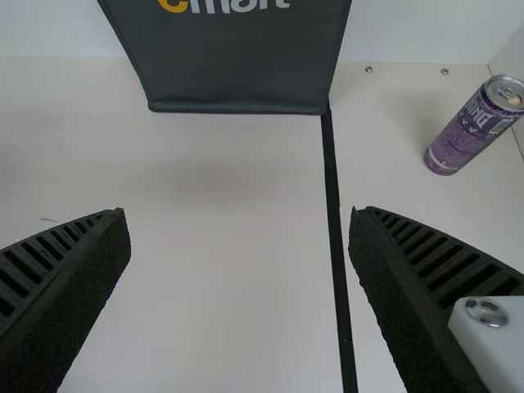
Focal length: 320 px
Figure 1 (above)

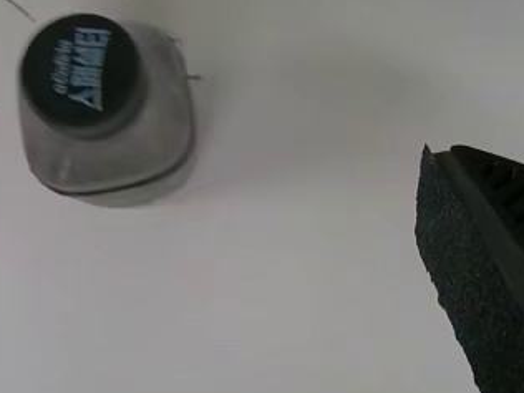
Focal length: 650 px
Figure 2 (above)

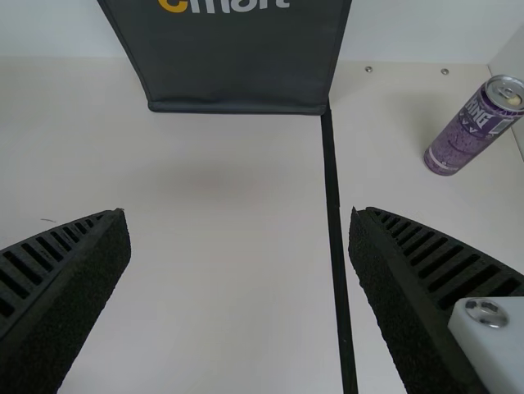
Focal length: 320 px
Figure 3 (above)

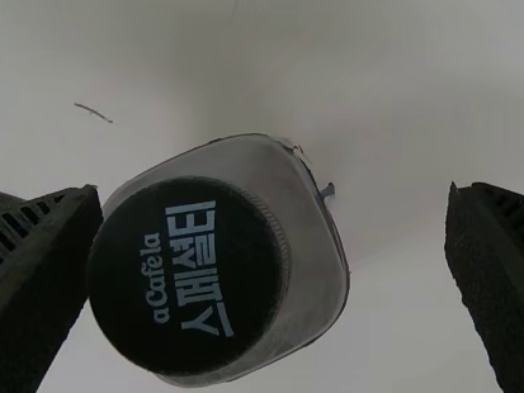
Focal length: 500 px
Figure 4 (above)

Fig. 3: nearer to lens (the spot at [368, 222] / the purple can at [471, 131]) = spot at [368, 222]
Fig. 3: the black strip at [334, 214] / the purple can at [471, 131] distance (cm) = 20.2
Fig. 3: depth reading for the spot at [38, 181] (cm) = 48.1
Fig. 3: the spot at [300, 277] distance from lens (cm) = 42.6
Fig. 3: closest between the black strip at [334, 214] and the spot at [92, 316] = spot at [92, 316]
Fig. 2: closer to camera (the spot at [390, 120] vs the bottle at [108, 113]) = bottle at [108, 113]
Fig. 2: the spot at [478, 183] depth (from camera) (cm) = 10.1
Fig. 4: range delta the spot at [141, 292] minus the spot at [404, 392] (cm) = -15.3
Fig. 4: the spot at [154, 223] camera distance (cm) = 10.0
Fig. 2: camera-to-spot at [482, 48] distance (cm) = 38.4
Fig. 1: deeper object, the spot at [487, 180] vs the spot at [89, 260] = spot at [487, 180]
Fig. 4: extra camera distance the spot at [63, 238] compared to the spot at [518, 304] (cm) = 2.4
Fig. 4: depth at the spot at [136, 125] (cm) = 26.9
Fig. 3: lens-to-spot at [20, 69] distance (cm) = 57.6
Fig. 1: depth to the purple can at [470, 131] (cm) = 39.9
